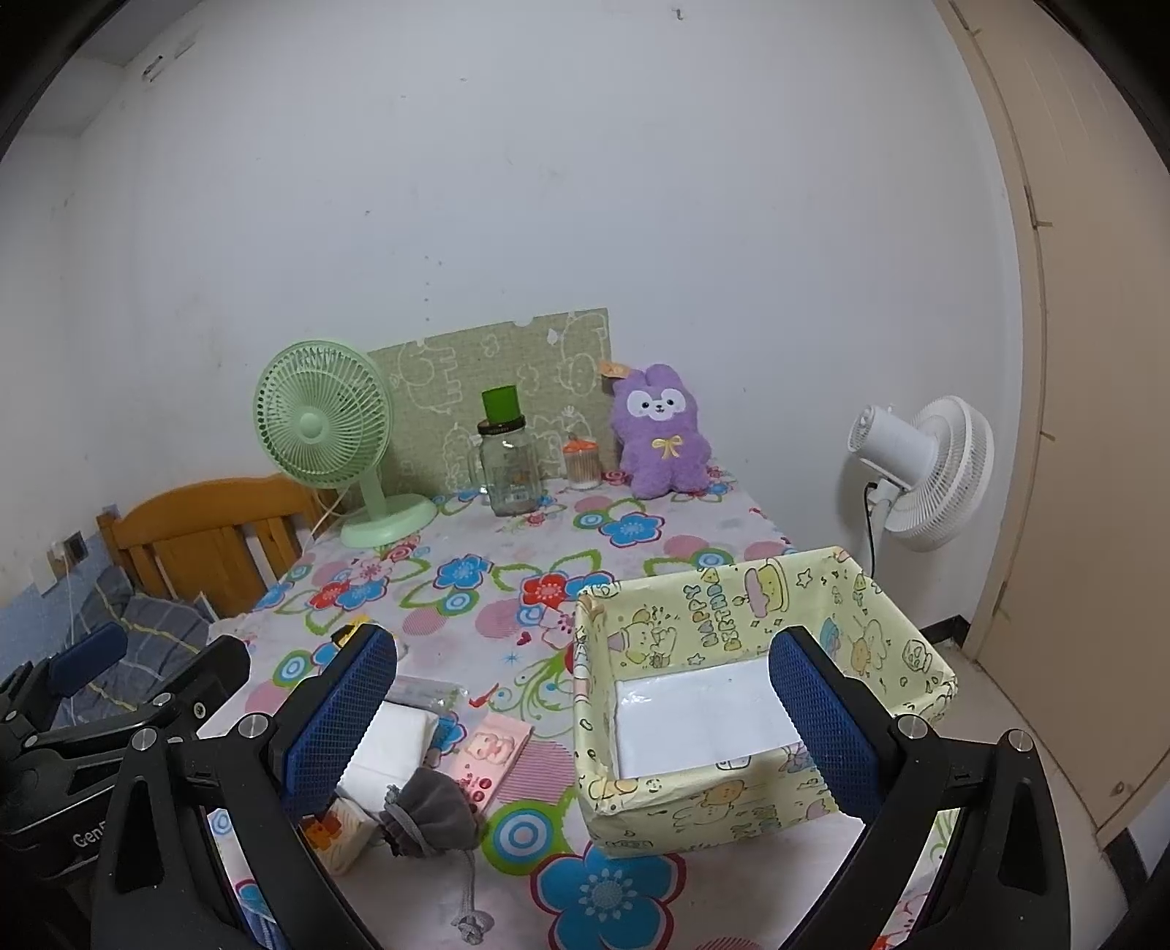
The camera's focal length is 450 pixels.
Which would a vertical shutter slit moving right-to-left across the frame expose last, the purple plush bunny or the green desk fan?
the green desk fan
If this photo were flipped top to bottom, would the purple plush bunny appear to the right or left of the green desk fan?
right
